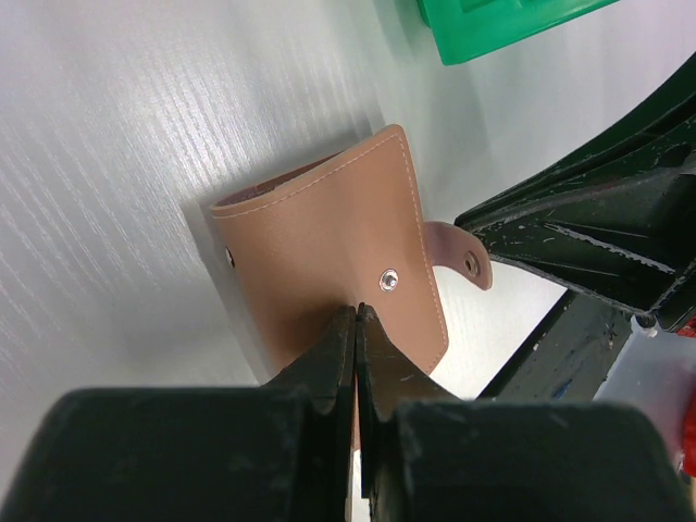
The snap stud at (387, 281) and point (472, 237) are 3.6 cm apart.
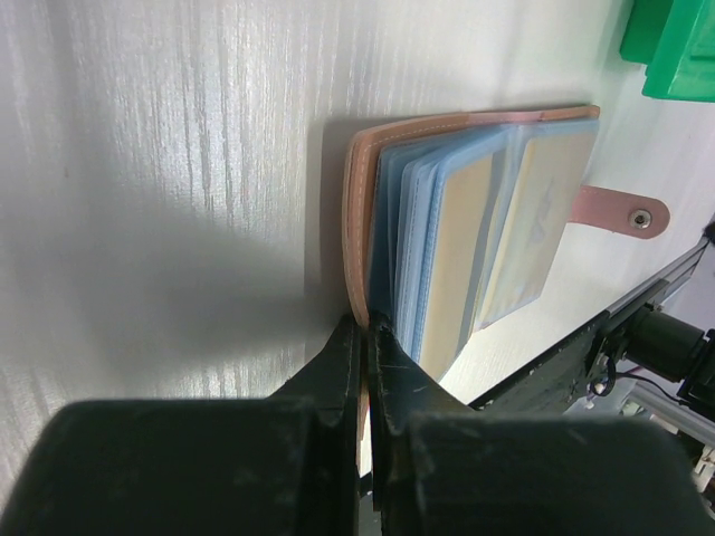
Point (434, 200) and the snap at (642, 219) are 15.3 cm apart.
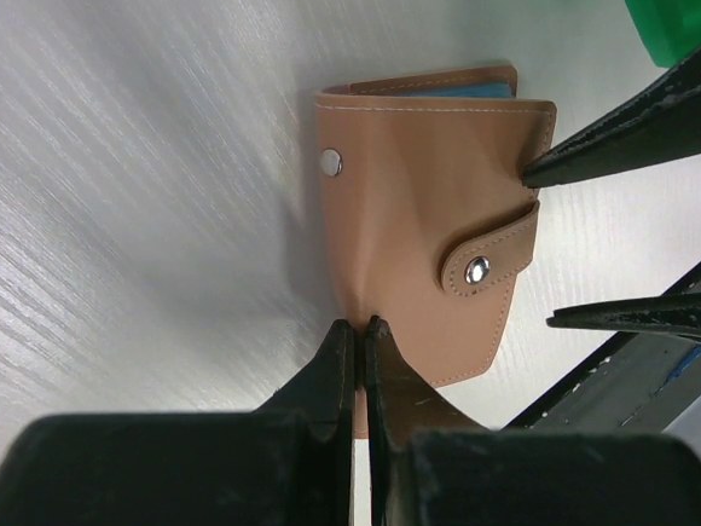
Point (590, 295) and point (648, 248) are 3.9 cm apart.
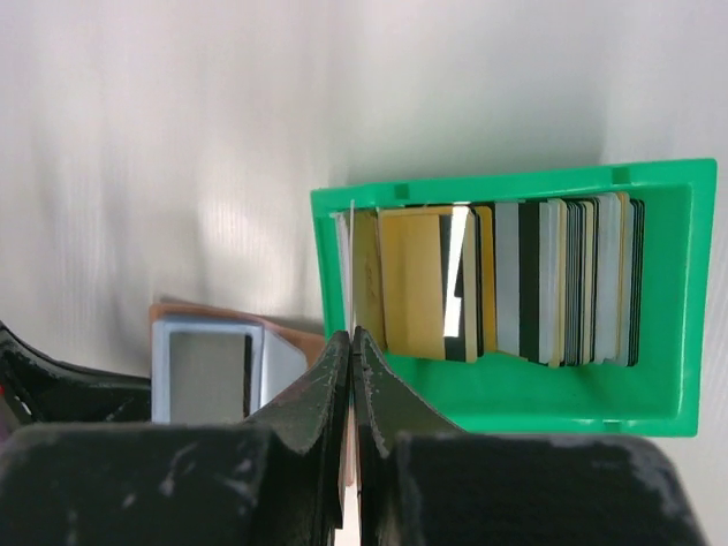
The green plastic open tray at (502, 395) and the single pale card at (351, 274) are 10.0 cm apart.
